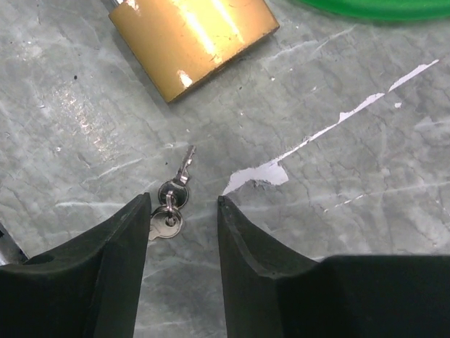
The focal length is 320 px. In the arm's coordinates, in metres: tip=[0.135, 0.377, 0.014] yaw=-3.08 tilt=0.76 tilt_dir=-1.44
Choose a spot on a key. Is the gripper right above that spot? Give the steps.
Key: at (166, 225)
Where the gripper would land: (182, 200)
Gap right in the picture ≈ -0.008 m
Gap up in the picture ≈ -0.013 m
Picture right, in the arm's axes = (cos(yaw), sin(yaw)) = (cos(-3.08), sin(-3.08)) = (-0.998, -0.062)
Picture up, in the arm's axes = (-sin(yaw), cos(yaw)) = (0.062, -0.998)
Move = gap right * picture right + gap up * picture up = -0.008 * (-0.998, -0.062) + (-0.013) * (0.062, -0.998) = (0.007, 0.013) m
Goal = tip + move = (0.135, 0.377) + (0.007, 0.013) = (0.142, 0.390) m
Length of the move = sqrt(0.007^2 + 0.013^2) = 0.015 m
Lined up (within 0.02 m)? 0.015 < 0.02, so yes
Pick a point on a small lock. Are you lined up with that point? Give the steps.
Small lock: at (187, 29)
Where the gripper would land: (182, 200)
Gap right in the picture ≈ 0.005 m
Gap up in the picture ≈ 0.075 m
Picture right, in the arm's axes = (cos(yaw), sin(yaw)) = (cos(-3.08), sin(-3.08)) = (-0.998, -0.062)
Picture up, in the arm's axes = (-sin(yaw), cos(yaw)) = (0.062, -0.998)
Move = gap right * picture right + gap up * picture up = 0.005 * (-0.998, -0.062) + 0.075 * (0.062, -0.998) = (0.000, -0.075) m
Goal = tip + move = (0.135, 0.377) + (0.000, -0.075) = (0.135, 0.302) m
Length of the move = sqrt(0.000^2 + (-0.075)^2) = 0.075 m
Lined up (within 0.02 m)? 0.075 >= 0.02, so no
